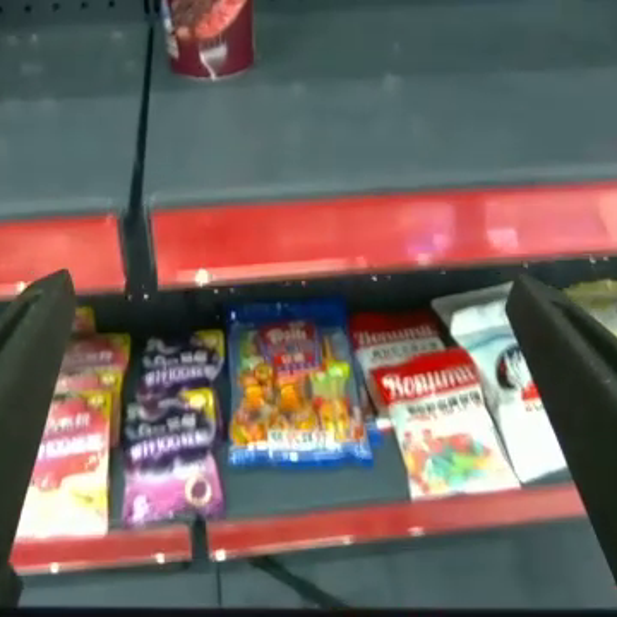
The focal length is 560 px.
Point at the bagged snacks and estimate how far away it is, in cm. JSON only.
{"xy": [288, 386], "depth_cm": 67.8}
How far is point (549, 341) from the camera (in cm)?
11.3
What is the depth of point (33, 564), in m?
0.61
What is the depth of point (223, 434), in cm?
66.5
